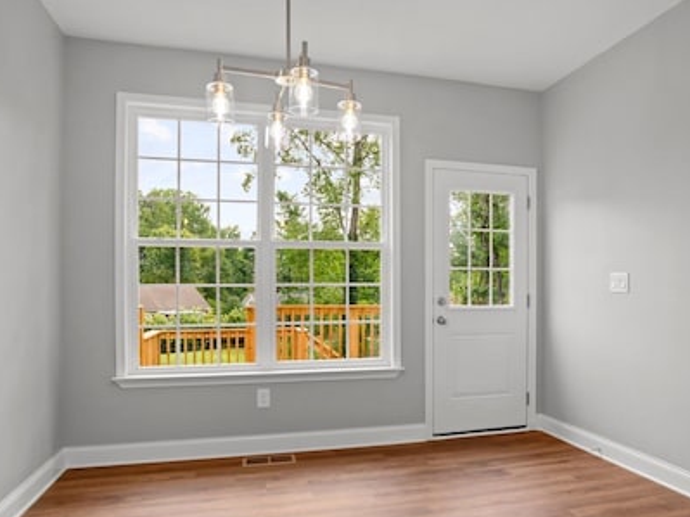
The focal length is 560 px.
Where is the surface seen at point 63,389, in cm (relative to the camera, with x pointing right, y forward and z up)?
(-171, 366, -82)

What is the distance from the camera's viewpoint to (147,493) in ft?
10.3

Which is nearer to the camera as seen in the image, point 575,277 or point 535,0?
point 535,0

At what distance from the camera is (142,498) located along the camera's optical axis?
3057 millimetres

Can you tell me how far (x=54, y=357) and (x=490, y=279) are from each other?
295cm

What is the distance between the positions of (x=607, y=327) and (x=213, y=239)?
2.69m

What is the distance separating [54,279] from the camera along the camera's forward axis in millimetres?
3595

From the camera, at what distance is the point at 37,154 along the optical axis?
10.9ft

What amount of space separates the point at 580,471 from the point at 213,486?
7.08 feet

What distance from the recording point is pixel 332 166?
4132mm

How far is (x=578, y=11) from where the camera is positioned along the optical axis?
3110 millimetres

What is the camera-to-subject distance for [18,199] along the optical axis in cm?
306

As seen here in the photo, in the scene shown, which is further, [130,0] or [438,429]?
[438,429]

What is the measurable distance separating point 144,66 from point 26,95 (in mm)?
876

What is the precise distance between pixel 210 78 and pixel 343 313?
71.2 inches

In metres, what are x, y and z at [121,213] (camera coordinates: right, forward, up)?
(-1.38, 3.79, 0.27)

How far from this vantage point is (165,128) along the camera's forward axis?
13.0 ft

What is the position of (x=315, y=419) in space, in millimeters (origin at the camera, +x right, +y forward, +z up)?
(-192, 3883, -1122)

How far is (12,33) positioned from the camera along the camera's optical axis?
302 cm

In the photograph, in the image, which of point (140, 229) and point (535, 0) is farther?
point (140, 229)

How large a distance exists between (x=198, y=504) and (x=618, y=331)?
2666mm
